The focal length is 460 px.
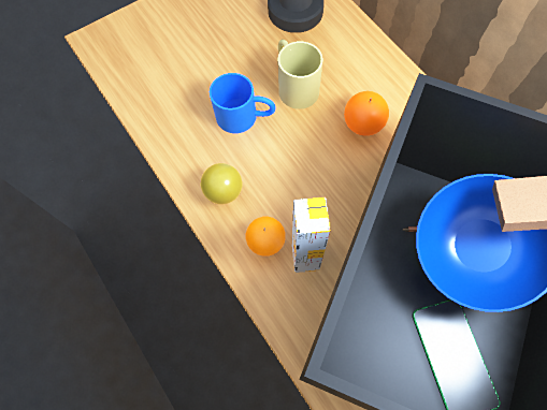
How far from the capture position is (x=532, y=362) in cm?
62.1

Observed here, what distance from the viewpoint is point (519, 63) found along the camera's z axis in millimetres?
903

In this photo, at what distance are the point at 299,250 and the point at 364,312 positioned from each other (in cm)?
17.1

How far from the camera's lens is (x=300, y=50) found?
792 mm

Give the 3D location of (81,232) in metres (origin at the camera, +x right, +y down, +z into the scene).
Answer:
(-0.619, 0.088, 1.506)

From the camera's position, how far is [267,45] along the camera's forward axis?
88.7cm

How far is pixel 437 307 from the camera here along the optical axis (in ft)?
2.240

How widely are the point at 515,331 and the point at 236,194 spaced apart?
1.544 ft

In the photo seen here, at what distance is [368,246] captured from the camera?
0.730m

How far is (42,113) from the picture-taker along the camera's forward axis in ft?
5.508

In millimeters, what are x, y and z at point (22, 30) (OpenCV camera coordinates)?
(-977, -681, 1823)

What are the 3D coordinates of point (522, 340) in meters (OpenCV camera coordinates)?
(0.371, 0.202, 0.669)

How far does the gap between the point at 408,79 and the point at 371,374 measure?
1.729 ft

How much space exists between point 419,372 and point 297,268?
23.2cm

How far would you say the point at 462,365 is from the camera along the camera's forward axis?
65.2 cm

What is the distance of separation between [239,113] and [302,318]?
345 mm

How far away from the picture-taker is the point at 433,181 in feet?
2.519
